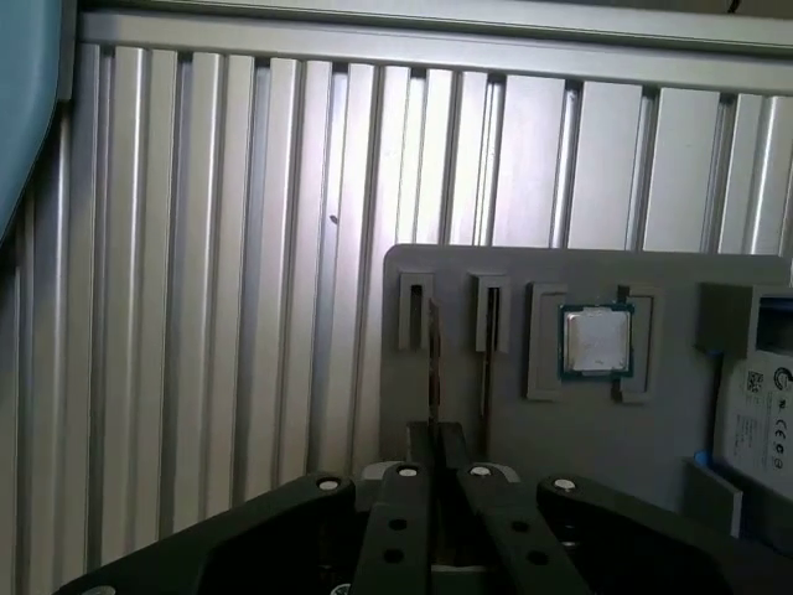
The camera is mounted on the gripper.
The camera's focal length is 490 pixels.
Question: I need the 3D location of the square metal-topped processor chip in the camera's coordinate frame (x right, y down, z forward). What is it in centimeters?
Answer: (9.8, 1.9, 23.8)

